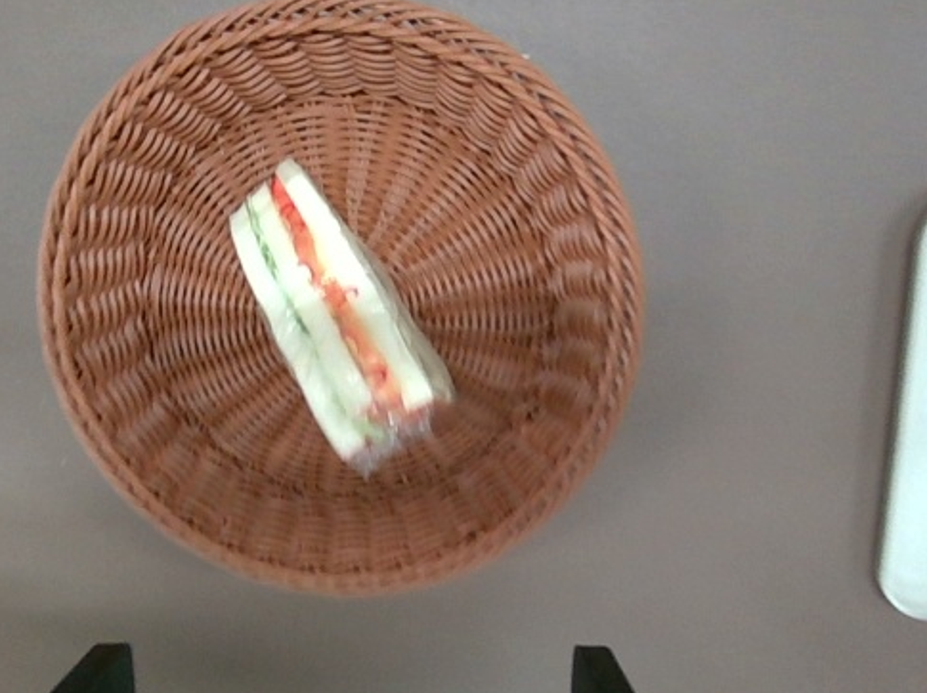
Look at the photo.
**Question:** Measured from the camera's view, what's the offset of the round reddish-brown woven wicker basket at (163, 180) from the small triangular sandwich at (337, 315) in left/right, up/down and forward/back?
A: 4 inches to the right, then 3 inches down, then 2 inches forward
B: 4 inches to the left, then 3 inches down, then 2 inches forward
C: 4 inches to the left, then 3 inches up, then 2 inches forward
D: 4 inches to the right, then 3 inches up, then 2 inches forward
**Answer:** C: 4 inches to the left, then 3 inches up, then 2 inches forward

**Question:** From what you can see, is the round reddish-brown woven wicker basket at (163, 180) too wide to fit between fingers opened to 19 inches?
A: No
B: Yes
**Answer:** A: No

